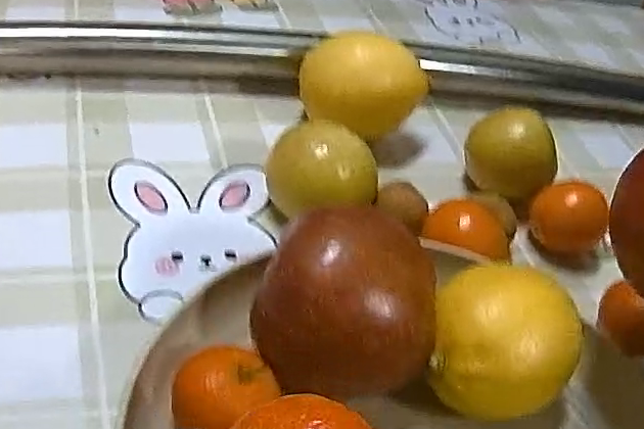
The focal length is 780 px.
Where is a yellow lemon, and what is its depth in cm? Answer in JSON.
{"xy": [508, 340], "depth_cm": 23.5}
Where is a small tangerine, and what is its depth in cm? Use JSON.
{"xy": [222, 386], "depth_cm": 22.6}
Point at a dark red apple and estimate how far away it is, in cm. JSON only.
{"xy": [345, 299], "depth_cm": 22.3}
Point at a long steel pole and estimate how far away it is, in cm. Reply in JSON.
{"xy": [109, 49], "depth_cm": 38.0}
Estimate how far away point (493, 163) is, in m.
0.34
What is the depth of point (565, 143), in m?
0.43
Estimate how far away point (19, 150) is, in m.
0.34
